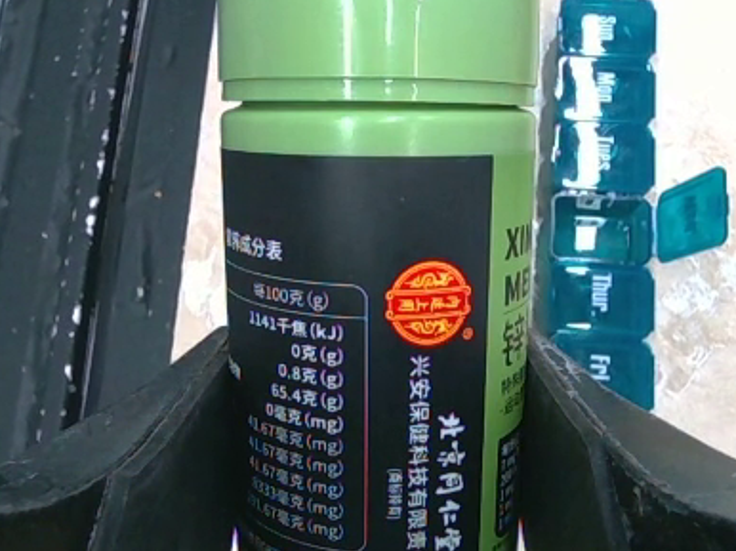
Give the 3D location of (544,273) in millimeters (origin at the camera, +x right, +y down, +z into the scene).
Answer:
(70, -1, 296)

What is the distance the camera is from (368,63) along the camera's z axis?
0.09 meters

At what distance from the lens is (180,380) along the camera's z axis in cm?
11.1

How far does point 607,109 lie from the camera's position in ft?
0.97

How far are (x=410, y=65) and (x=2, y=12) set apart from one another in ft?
1.07

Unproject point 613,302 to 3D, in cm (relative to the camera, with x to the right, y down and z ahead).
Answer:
(9.2, 1.0, 27.9)

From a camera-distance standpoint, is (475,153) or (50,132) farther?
(50,132)

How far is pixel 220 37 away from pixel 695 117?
26.7 cm

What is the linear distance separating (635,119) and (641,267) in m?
0.06

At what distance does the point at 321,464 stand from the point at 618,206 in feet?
0.71

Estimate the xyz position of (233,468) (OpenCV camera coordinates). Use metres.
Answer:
(-0.022, 0.031, 0.123)

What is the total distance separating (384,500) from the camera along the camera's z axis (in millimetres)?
107

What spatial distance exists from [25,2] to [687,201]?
306 millimetres

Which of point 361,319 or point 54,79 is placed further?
point 54,79

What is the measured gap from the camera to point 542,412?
115 mm

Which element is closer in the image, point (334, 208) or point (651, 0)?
point (334, 208)

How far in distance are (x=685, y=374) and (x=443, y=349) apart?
0.23 m

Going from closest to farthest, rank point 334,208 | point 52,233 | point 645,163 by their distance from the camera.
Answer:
point 334,208
point 645,163
point 52,233

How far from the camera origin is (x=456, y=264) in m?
0.10

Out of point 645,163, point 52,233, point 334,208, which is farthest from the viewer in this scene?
point 52,233

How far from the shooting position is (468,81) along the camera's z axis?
0.10m

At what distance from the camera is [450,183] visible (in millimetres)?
98

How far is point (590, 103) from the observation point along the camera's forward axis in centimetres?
29.7
